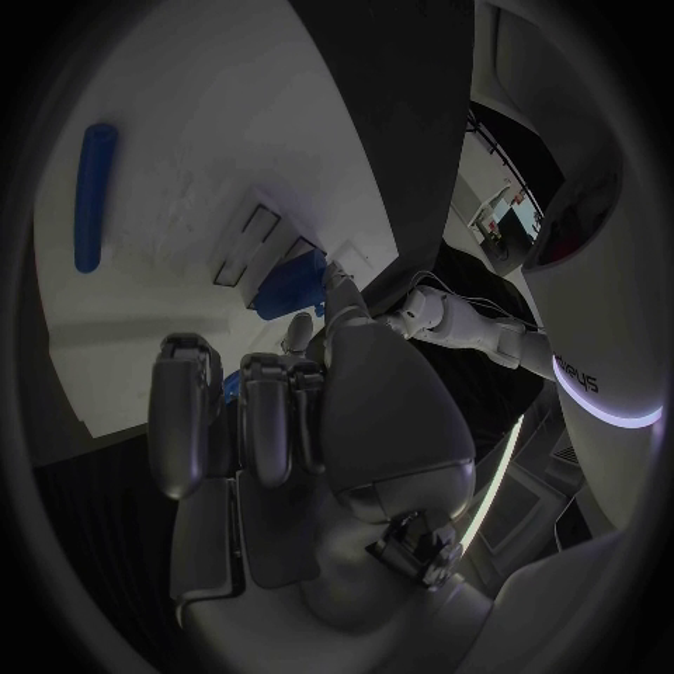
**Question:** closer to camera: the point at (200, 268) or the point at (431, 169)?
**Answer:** the point at (200, 268)

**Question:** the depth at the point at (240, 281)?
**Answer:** approximately 12.5 centimetres

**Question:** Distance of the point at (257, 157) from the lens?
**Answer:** approximately 7.6 centimetres

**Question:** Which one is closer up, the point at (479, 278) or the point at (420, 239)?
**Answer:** the point at (420, 239)

